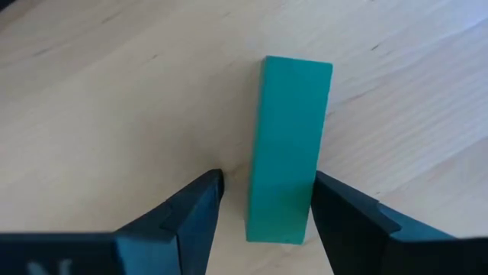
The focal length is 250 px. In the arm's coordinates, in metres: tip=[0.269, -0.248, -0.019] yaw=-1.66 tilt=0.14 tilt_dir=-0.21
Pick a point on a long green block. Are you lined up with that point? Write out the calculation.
Long green block: pixel (288, 145)
Spot straight below the gripper: (267, 178)
Gap right in the picture ≈ 0.005 m
Gap up in the picture ≈ 0.020 m
Picture right, in the arm's axes = (cos(yaw), sin(yaw)) = (cos(-1.66), sin(-1.66)) = (-0.089, -0.996)
Picture up, in the arm's axes = (-sin(yaw), cos(yaw)) = (0.996, -0.089)
Move = gap right × picture right + gap up × picture up = 0.005 × (-0.089, -0.996) + 0.020 × (0.996, -0.089) = (0.019, -0.007) m
Target = tip + move = (0.269, -0.248) + (0.019, -0.007) = (0.288, -0.255) m
Length of the move = √(0.019² + (-0.007)²) = 0.02025 m
Lined up (within 0.02 m)? 0.02025 ≥ 0.02, so no
